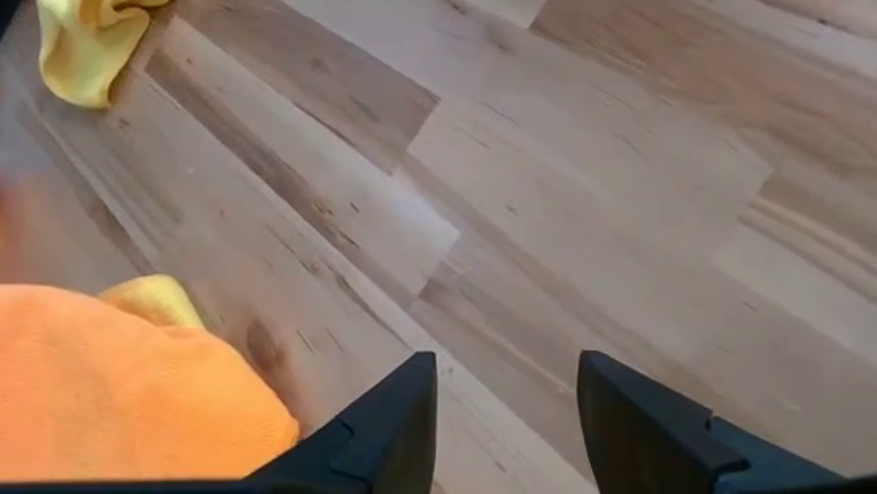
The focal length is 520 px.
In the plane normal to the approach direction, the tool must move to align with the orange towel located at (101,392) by 18.0 centimetres left and 7.4 centimetres down.
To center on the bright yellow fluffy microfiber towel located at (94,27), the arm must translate left.
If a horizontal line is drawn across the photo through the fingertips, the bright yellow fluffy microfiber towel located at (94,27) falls above it.
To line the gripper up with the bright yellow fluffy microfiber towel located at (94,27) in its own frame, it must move 9.7 centimetres up.
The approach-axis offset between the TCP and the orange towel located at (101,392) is 10.9 centimetres.
